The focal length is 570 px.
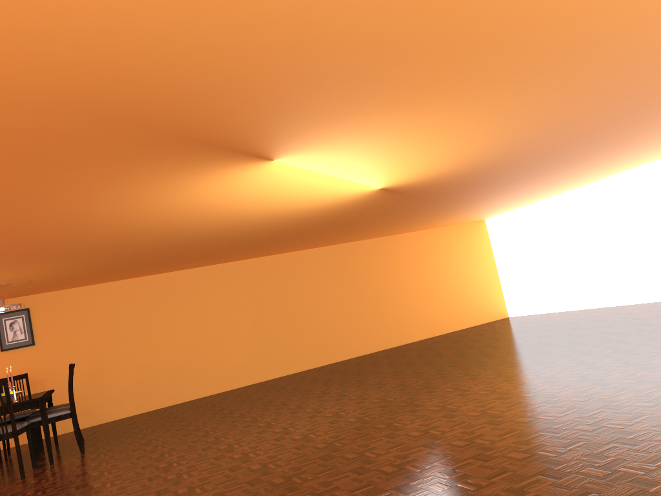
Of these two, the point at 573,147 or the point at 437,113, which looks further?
the point at 573,147

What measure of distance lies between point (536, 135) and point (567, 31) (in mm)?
1880

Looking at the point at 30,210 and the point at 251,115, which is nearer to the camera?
the point at 251,115

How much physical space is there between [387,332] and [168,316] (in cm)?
330

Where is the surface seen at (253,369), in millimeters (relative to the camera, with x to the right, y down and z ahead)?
(-1064, 1670, 7897)

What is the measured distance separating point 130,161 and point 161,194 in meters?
0.75

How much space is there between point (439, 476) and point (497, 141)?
2531mm

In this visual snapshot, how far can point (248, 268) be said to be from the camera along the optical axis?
813cm

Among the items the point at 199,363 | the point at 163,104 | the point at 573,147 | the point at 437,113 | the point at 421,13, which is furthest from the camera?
the point at 199,363

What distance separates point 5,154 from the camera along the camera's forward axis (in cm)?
239

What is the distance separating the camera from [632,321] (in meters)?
5.93

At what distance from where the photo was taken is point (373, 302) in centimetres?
881

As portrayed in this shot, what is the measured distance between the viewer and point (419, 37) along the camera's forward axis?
213 cm

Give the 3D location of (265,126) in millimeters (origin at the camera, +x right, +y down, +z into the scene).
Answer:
(-312, -582, 2752)

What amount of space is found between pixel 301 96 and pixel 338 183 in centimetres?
192

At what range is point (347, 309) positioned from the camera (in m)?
8.62

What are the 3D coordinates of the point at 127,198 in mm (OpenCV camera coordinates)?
(-1245, -303, 3510)

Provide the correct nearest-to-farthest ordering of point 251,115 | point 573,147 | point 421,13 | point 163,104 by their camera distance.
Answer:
point 421,13
point 163,104
point 251,115
point 573,147

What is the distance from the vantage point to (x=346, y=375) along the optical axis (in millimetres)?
6594

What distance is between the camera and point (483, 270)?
975cm

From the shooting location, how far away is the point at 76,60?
5.82 feet

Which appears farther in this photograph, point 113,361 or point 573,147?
point 113,361

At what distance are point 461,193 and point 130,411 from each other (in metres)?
4.85
